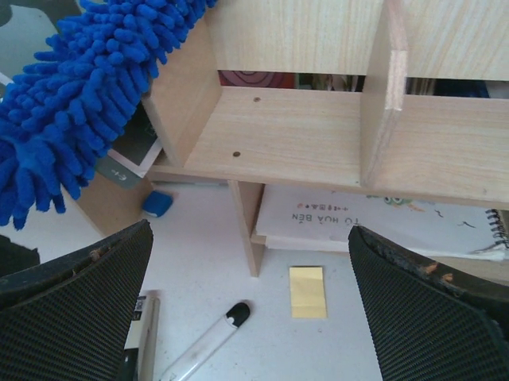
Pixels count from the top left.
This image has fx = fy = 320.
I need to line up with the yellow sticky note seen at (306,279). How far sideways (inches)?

right by 3.2 inches

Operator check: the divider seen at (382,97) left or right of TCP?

right

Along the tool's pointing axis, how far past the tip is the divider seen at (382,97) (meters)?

0.122 meters

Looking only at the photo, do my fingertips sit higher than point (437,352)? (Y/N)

Y

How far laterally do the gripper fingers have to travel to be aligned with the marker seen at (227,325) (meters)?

left by 0.037 meters

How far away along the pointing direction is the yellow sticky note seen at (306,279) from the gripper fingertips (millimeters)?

129 millimeters

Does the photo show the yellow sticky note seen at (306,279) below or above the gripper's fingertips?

below

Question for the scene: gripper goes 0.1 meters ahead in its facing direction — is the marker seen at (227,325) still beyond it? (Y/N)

N

